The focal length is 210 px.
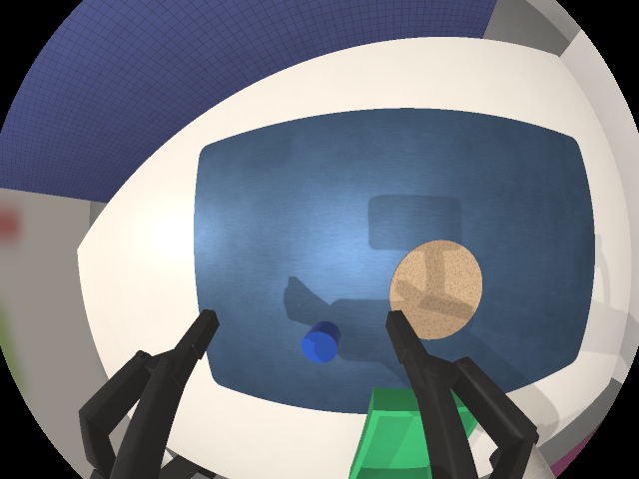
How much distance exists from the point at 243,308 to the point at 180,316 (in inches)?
4.69

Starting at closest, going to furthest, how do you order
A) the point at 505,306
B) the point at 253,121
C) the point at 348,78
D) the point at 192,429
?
the point at 505,306 → the point at 348,78 → the point at 253,121 → the point at 192,429

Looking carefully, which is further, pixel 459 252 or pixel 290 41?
pixel 290 41

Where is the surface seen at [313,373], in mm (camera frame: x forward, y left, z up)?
(181, 7, -135)

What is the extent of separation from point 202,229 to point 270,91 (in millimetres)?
184

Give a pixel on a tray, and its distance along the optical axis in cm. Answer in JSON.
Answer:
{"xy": [397, 437], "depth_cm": 15.2}

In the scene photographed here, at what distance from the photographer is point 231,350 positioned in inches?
8.06

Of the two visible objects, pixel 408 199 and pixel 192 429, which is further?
pixel 192 429

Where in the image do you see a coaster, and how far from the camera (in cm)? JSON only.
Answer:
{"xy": [436, 288], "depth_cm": 15.4}

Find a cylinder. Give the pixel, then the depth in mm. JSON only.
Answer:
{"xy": [321, 342], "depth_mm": 155}

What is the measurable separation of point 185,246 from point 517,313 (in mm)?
385

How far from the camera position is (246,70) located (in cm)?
35.5

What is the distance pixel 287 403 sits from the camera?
0.615 feet

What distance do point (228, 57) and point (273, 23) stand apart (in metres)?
0.122

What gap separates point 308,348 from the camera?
0.518 ft

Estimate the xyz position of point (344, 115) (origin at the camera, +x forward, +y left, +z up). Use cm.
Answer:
(18.0, -2.5, 12.2)

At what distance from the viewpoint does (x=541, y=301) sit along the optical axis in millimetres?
124

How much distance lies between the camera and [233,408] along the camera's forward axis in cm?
20.9

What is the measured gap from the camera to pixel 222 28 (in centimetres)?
22.0

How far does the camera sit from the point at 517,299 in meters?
0.134
